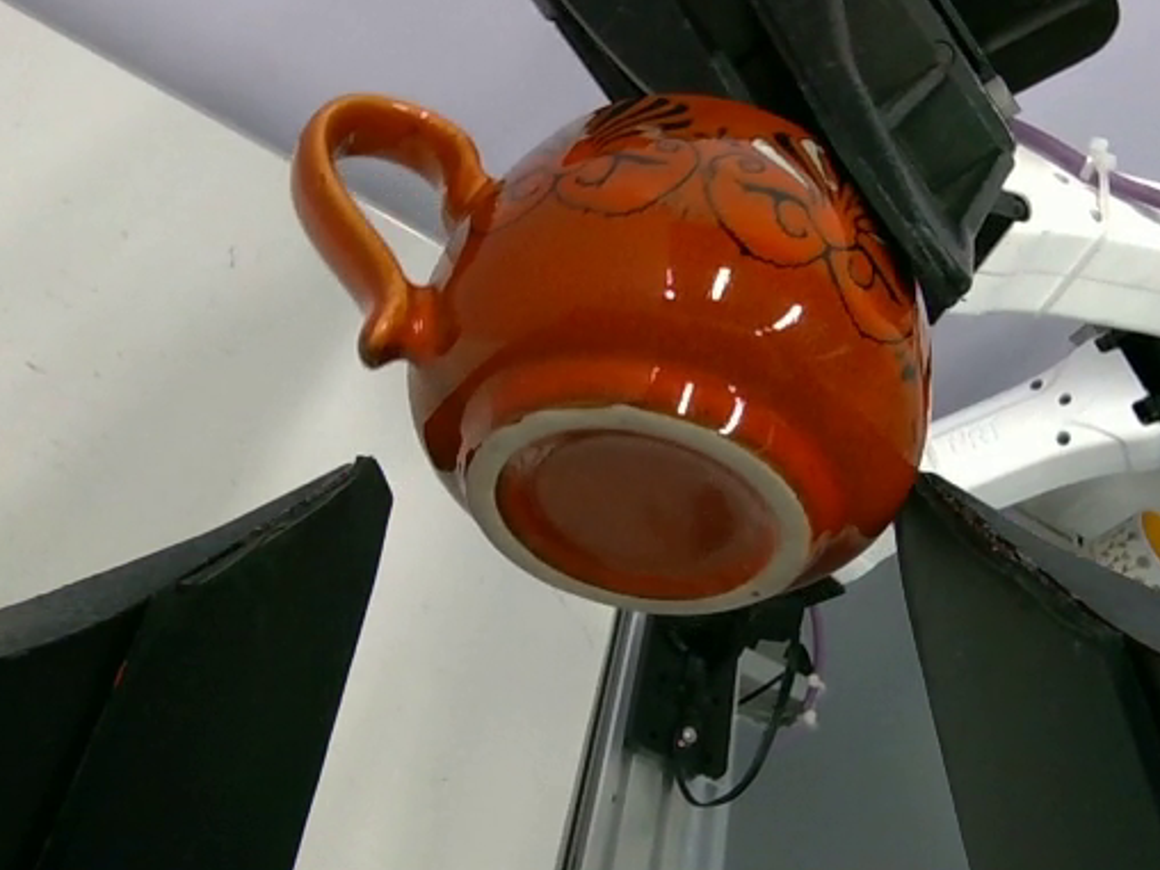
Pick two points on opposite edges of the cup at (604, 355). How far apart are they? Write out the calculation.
Real size ≈ 8.1 cm
Opposite edges: (361, 355), (928, 355)
Size in the image = 928 - 361 = 567 px
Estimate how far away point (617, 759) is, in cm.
53.4
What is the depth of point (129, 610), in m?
0.086
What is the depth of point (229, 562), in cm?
10.0
